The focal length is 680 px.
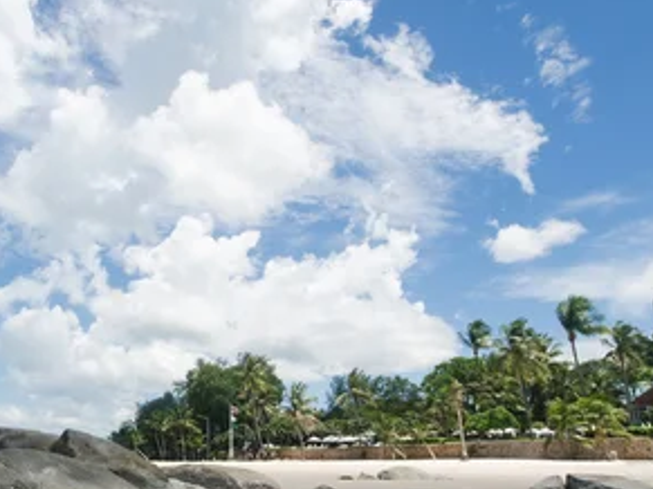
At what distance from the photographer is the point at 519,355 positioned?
76738 millimetres

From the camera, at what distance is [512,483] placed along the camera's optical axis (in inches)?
1394

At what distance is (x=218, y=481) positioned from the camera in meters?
28.7

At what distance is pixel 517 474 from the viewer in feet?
140

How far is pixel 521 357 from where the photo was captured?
76770 mm

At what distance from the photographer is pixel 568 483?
24.4 meters

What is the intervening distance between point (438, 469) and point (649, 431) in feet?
88.2

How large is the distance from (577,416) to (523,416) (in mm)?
26471

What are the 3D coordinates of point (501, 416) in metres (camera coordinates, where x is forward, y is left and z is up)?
(77.67, -18.56, -19.06)

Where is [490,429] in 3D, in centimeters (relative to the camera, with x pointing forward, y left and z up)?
(7827, -1753, -2076)

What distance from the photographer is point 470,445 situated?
6728cm

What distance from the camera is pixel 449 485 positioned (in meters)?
34.0

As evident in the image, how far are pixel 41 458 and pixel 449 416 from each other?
69297mm

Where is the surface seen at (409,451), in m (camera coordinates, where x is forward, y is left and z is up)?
(71.38, -8.09, -21.60)

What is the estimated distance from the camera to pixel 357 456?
7701 cm

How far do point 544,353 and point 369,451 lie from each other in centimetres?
2406

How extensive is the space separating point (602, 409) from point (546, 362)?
24408 millimetres
